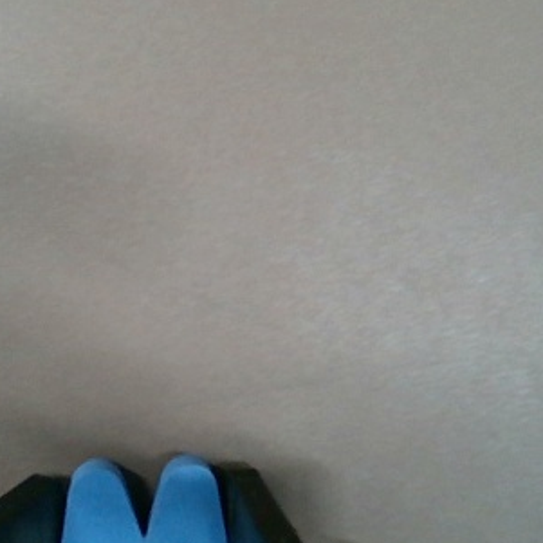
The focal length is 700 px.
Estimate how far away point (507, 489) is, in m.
0.15
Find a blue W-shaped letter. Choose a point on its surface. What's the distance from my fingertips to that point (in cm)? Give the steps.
Where the fingertips would meet: pixel (144, 521), depth ≈ 16.4 cm
Blue W-shaped letter: pixel (103, 536), depth ≈ 14.1 cm
Ahead = object depth − fingertip depth = 14.1 − 16.4 = -2.3 cm
Right of the fingertips ≈ -0.7 cm
Down from the fingertips ≈ -0.6 cm
Distance = √(ahead² + right² + down²) = √((-2.3)² + (-0.7)² + (-0.6)²) = 2.5 cm
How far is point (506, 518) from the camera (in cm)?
15.4
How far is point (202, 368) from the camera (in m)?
0.15
